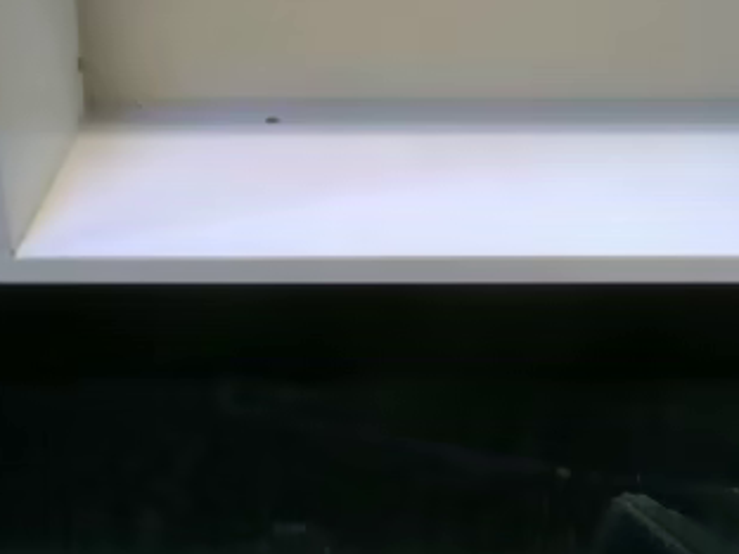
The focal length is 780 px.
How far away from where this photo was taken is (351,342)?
1.345 feet

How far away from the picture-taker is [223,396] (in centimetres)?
36.5

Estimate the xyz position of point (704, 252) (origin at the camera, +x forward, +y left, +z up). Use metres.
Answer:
(0.341, -0.131, 0.010)

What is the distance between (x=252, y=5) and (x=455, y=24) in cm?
12.1

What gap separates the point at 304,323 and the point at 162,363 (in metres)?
0.08

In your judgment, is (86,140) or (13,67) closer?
(13,67)

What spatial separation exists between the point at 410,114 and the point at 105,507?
0.28 metres

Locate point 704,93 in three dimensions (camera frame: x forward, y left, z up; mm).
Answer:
(521, -202, 114)

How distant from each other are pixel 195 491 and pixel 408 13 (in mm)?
299

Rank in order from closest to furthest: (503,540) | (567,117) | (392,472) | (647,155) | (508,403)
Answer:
(503,540)
(392,472)
(508,403)
(647,155)
(567,117)

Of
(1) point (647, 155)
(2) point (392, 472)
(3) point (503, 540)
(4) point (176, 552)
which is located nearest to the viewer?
(4) point (176, 552)

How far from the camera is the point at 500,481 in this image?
1.103 ft

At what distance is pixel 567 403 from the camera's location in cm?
38.5

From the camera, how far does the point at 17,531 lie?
282 mm

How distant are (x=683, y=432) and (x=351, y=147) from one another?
206 millimetres

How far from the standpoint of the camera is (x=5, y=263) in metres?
0.29

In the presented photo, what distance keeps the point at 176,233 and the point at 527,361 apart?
0.628ft

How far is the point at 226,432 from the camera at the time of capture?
344 mm

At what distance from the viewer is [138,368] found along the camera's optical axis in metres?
0.37

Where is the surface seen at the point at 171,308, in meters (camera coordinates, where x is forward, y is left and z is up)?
(0.412, 0.108, -0.017)

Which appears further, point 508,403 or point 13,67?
point 508,403

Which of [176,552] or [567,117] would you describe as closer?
[176,552]

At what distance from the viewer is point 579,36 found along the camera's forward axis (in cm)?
48.7
